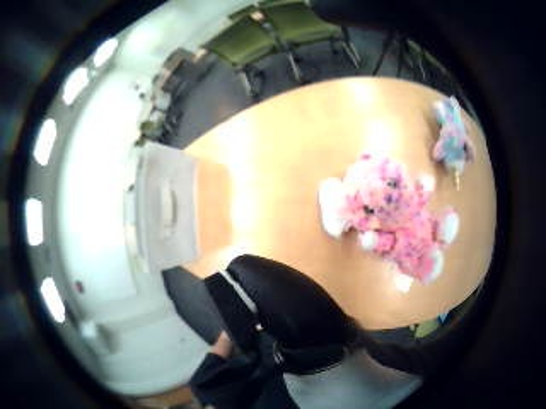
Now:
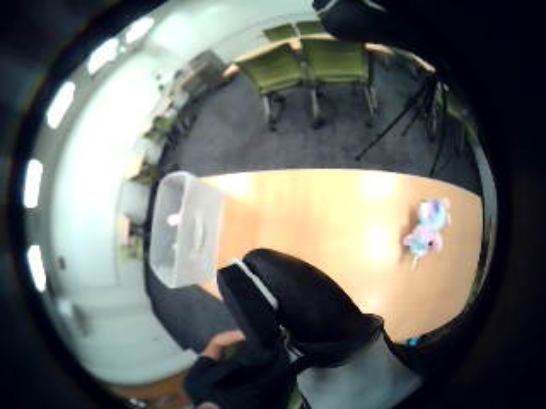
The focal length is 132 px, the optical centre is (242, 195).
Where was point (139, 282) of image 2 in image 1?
[158, 286]
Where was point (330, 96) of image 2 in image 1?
[310, 59]
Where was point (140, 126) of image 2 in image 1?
[130, 137]
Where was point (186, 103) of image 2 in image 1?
[170, 103]
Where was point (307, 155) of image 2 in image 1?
hidden
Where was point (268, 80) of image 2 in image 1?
[240, 54]
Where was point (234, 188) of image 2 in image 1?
[204, 149]
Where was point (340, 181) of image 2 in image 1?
[318, 96]
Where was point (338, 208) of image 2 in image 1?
[326, 127]
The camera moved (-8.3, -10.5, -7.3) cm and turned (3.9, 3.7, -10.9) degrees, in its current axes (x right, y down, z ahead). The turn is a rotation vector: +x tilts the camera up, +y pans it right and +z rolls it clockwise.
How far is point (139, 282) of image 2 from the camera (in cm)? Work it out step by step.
Match in image 1: (158, 286)
Lens distortion: too large to triangulate
Depth by eye ≈ 191.4 cm
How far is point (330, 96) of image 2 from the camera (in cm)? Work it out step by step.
Match in image 1: (310, 59)
Lens distortion: too large to triangulate
Depth by eye ≈ 101.8 cm
